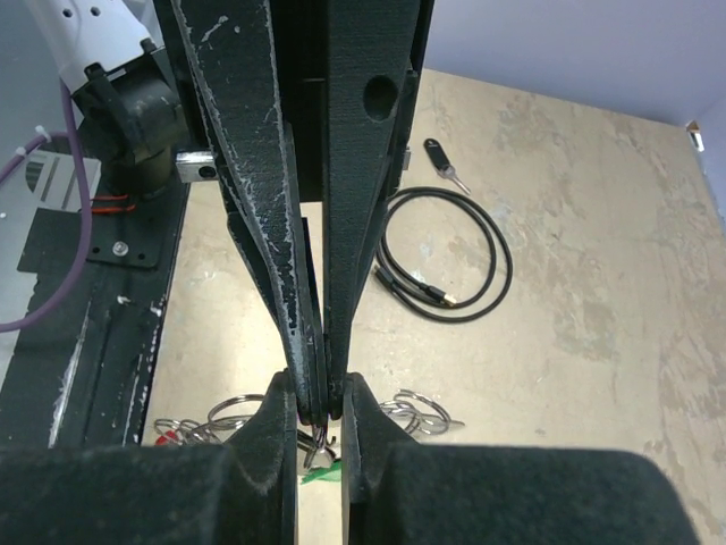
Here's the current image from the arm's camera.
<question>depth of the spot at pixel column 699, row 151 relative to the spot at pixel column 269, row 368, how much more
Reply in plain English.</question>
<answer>Estimated 34.7 cm.</answer>
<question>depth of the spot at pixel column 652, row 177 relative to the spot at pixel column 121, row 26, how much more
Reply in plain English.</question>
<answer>Estimated 36.8 cm.</answer>
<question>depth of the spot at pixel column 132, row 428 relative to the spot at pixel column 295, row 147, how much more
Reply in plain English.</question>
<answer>Estimated 26.6 cm.</answer>
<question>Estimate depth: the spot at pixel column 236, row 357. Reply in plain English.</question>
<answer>43.9 cm from the camera.</answer>
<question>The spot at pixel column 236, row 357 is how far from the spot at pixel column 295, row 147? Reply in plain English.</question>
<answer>Around 35.0 cm.</answer>
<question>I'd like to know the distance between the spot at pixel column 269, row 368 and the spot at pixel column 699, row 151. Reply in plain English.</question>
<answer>Close to 74.6 cm.</answer>
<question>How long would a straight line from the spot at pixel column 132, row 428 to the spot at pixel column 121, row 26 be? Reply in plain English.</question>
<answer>That's roughly 31.0 cm.</answer>
